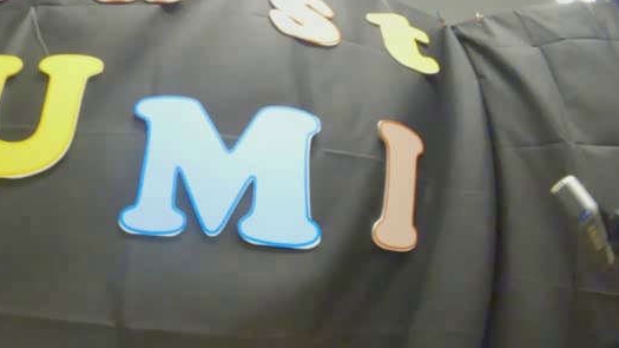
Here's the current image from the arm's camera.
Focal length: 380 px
**How far apart are the spot at 37,303 and the spot at 205,76 in real space, point to point?**
roughly 69.9 cm

**How far apart are the spot at 60,71 and the spot at 107,34 in real space, point to point?**
roughly 17.0 cm

**How far apart are the spot at 414,131 and the spot at 474,320 in real space, point to point?**
roughly 64.7 cm

**hey which is further back, the spot at 37,303 or the spot at 113,34**
the spot at 113,34

**I want to know how far the spot at 474,320 is from the camera.**
roughly 103.0 cm

**Tell me how far into the scene the spot at 205,76 sits, measured from the camera.**
roughly 87.7 cm

**distance from camera to the spot at 107,34?**
roughly 80.4 cm

